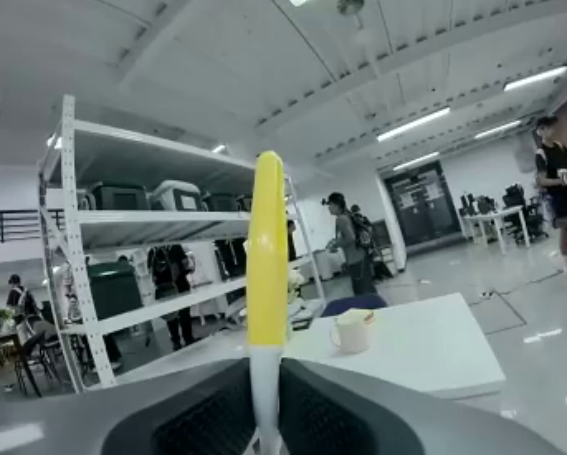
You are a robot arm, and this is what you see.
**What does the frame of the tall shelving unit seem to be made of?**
It seems to be made of painted metal.

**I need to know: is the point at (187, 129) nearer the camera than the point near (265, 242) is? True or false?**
false

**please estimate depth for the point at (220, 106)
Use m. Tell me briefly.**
Depth: 2.72 meters.

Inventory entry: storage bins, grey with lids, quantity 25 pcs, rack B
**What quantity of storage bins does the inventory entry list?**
The entry lists 25 pcs.

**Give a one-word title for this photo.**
Workshop

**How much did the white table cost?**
The photo doesn't show what the table cost, so I can't tell.

